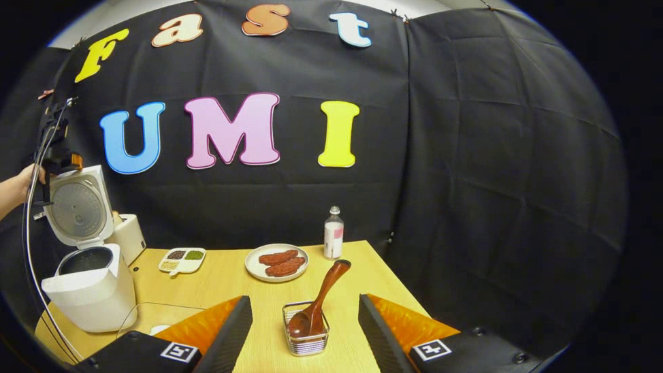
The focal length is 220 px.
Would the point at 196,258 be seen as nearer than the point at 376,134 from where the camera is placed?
Yes

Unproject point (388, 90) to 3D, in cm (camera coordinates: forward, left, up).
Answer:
(89.0, -27.0, 50.0)

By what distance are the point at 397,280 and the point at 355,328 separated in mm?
232

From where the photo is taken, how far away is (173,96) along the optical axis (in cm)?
59.3

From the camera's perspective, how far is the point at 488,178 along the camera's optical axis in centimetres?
62.6

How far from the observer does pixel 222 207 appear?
76.0 cm

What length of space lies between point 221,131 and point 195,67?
1.089 ft

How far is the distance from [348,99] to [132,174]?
93.8 cm

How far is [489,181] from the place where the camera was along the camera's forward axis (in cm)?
62.4

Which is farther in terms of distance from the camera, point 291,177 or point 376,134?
point 376,134

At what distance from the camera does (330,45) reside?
759 millimetres

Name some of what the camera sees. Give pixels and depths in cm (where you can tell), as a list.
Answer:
- wire chopstick holder (308, 342)
- white rice cooker (89, 293)
- clear container (154, 313)
- small bottle (333, 233): 65.5 cm
- white box (132, 238): 50.5 cm
- wooden spoon (322, 293): 34.8 cm

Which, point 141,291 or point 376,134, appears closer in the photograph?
point 141,291

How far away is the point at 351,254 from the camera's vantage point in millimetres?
708

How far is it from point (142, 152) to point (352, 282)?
89.8 cm

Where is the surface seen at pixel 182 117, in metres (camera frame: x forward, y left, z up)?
(0.629, 0.535, 0.305)

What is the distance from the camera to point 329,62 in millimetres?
777

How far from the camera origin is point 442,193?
81.5 cm
